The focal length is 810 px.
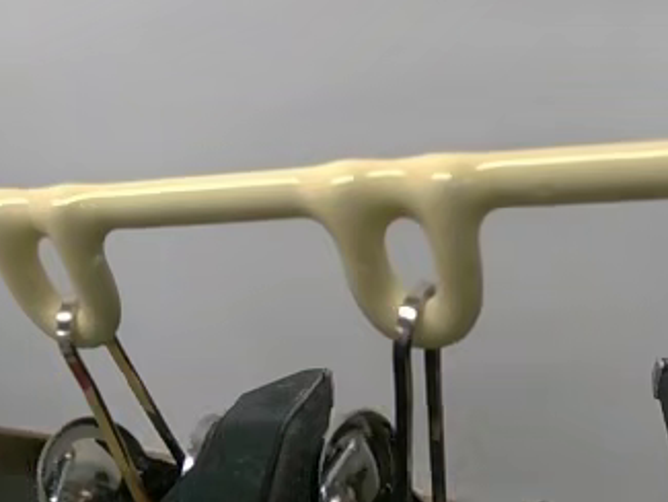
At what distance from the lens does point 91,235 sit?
0.366ft

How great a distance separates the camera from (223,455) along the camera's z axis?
7.9cm

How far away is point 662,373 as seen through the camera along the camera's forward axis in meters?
0.103

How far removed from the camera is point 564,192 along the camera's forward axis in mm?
88

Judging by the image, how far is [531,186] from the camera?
8.9 cm

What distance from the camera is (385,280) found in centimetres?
10.0

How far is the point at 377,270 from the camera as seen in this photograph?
0.100 m
